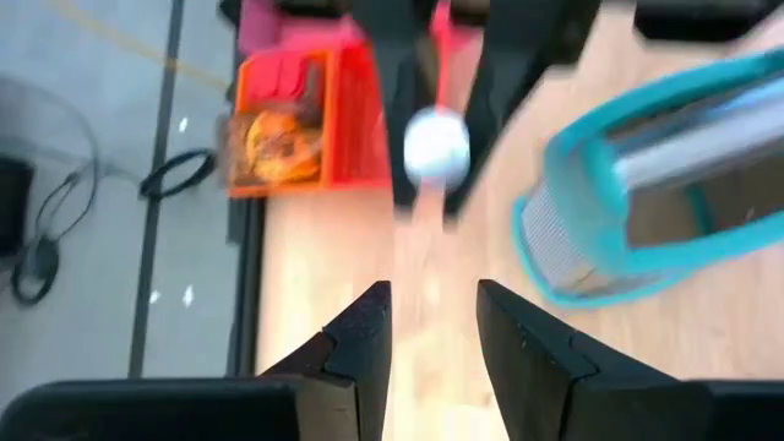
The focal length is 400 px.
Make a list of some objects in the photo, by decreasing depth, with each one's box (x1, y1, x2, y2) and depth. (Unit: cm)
- black box: [0, 156, 33, 257]; 183.6 cm
- black cable: [0, 75, 217, 306]; 176.1 cm
- teal basket: [512, 50, 784, 307]; 32.6 cm

